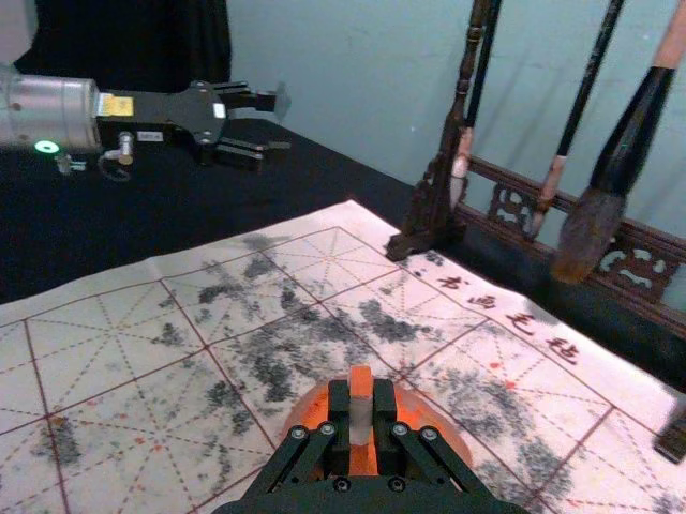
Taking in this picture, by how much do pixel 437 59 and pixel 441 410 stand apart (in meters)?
0.417

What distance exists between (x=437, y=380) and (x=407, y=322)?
0.062 metres

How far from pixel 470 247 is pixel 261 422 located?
28.6cm

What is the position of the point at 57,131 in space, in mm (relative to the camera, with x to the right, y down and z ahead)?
(-209, -94, 309)

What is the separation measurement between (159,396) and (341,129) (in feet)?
1.702

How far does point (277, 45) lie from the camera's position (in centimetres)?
75.3

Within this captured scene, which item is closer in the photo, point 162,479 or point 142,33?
point 162,479

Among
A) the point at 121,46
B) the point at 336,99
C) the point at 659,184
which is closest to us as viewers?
the point at 659,184

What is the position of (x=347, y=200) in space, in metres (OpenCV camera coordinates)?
(0.009, -0.071, 0.530)

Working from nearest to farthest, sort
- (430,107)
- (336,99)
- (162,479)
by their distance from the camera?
(162,479)
(430,107)
(336,99)

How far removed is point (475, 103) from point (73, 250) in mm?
386

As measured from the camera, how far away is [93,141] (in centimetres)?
32.3

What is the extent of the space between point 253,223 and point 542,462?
348 millimetres

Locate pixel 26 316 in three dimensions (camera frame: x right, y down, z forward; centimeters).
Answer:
(-23.7, 4.5, 31.6)

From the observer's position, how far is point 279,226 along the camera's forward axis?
0.463 m

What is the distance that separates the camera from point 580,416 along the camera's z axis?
10.48 inches

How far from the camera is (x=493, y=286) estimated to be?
0.385 m

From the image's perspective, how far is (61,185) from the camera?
0.518 m

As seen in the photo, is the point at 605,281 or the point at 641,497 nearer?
the point at 641,497

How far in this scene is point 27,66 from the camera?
2.467ft

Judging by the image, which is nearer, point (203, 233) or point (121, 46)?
point (203, 233)

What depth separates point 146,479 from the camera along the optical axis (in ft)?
0.722

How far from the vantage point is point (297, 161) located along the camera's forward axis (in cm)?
64.4
